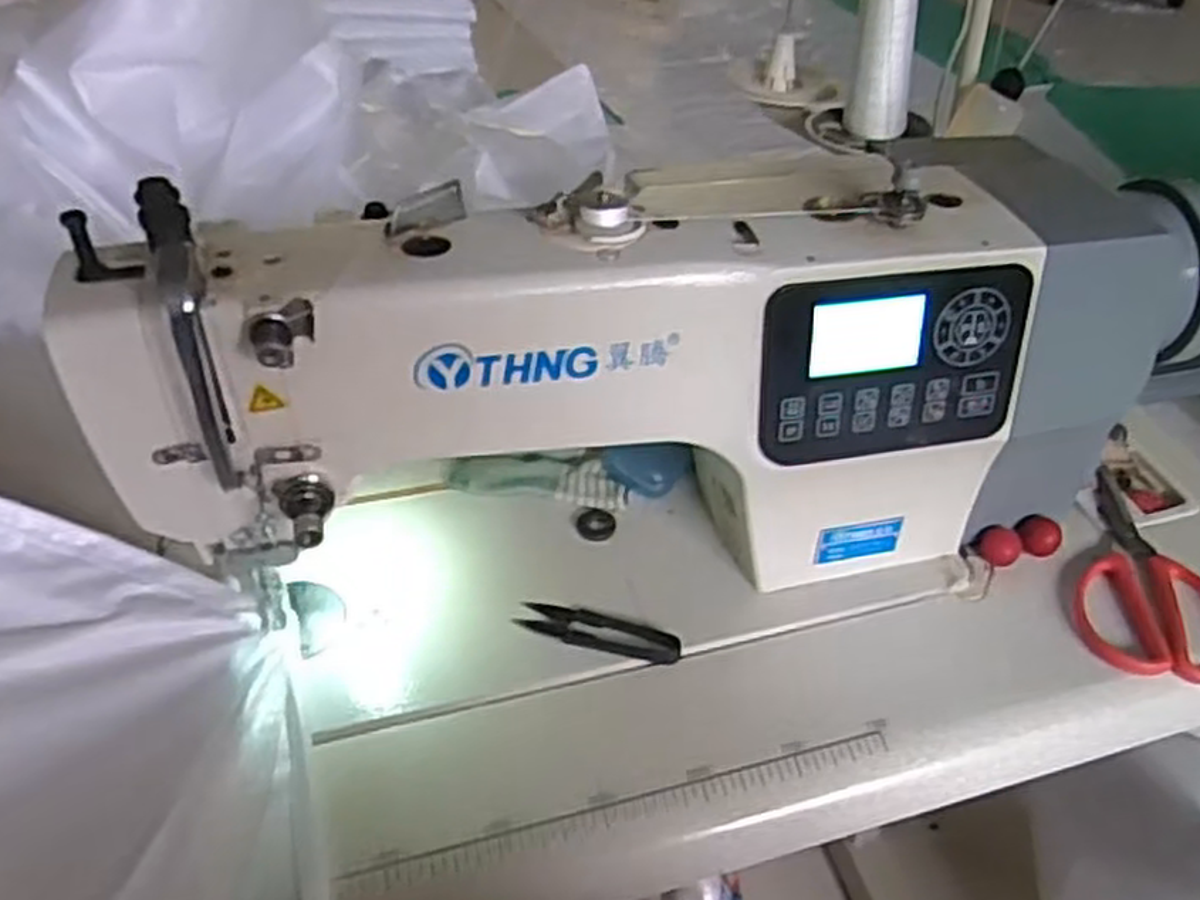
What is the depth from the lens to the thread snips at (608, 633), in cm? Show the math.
Edge pixels: (514, 619), (682, 656)
Real size across the line of sight ≈ 10.0 cm
Size in the image = √((682 − 514)² + (656 − 619)²) = 172 px
Focal length ≈ 1010 px
Distance = focal length × real size / size in the image = 1010 × 10.0 / 172 = 58.7 cm
